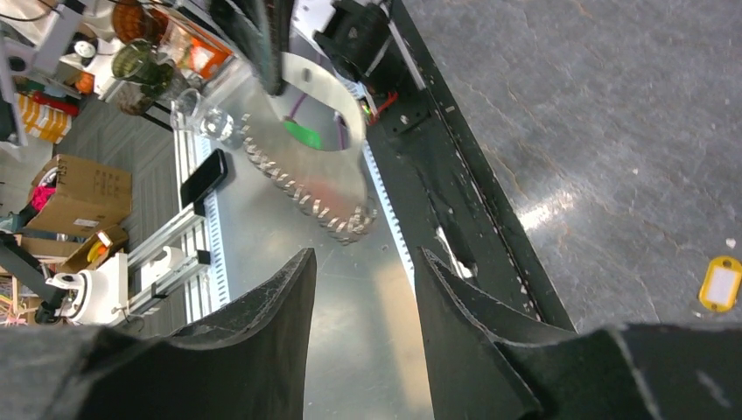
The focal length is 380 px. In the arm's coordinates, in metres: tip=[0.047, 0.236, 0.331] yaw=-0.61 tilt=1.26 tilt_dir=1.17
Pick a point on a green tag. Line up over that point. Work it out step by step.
Green tag: at (302, 134)
Going straight down, the gripper lands at: (528, 303)
Offset right in the picture ≈ -0.074 m
Offset up in the picture ≈ 0.095 m
Picture right, in the arm's axes = (cos(yaw), sin(yaw)) = (cos(-0.61), sin(-0.61)) = (0.820, -0.573)
Picture up, in the arm's axes = (-sin(yaw), cos(yaw)) = (0.573, 0.820)
Move = offset right * picture right + offset up * picture up = -0.074 * (0.820, -0.573) + 0.095 * (0.573, 0.820) = (-0.006, 0.120) m
Target = tip + move = (0.047, 0.236) + (-0.006, 0.120) = (0.041, 0.356) m
Length of the move = sqrt((-0.006)^2 + 0.120^2) = 0.120 m
Lined up before the move (within 0.02 m)? 0.120 >= 0.02, so no
